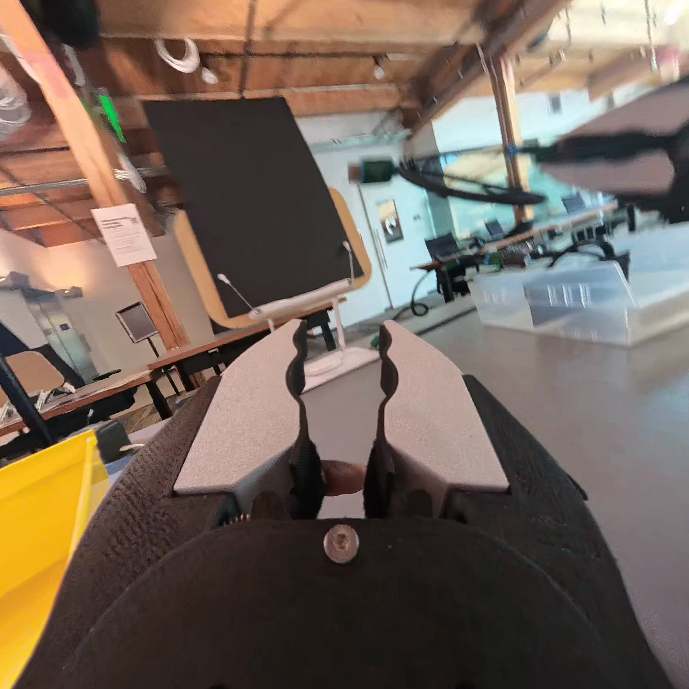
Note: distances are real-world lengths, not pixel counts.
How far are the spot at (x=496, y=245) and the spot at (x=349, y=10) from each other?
283 cm

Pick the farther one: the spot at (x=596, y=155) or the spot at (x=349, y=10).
The spot at (x=349, y=10)

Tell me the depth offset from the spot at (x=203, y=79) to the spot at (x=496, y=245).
-81 cm

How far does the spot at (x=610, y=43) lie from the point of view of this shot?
435 cm

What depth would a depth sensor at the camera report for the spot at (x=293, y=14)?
269 cm

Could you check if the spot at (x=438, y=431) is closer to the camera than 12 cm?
Yes

